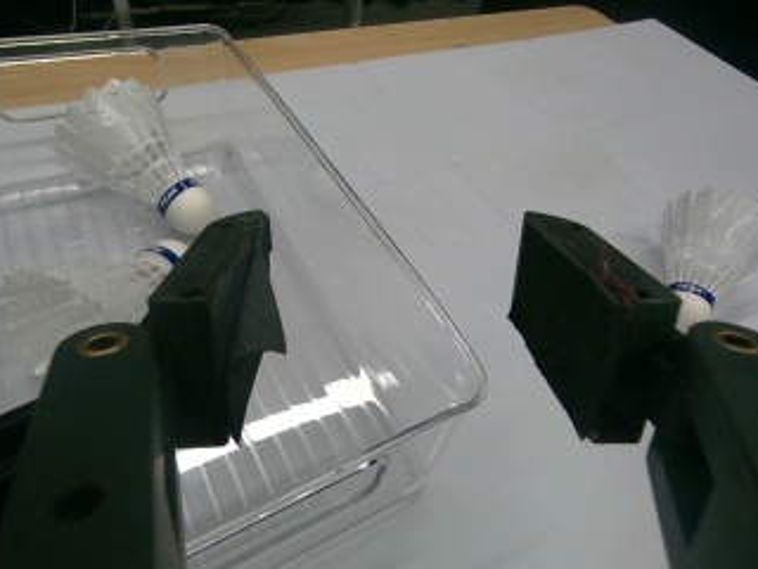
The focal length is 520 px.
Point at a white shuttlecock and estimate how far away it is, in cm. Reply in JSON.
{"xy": [721, 231], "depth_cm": 28.0}
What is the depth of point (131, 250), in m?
0.269
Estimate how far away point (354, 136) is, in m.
0.367
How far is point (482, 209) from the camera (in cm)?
33.3
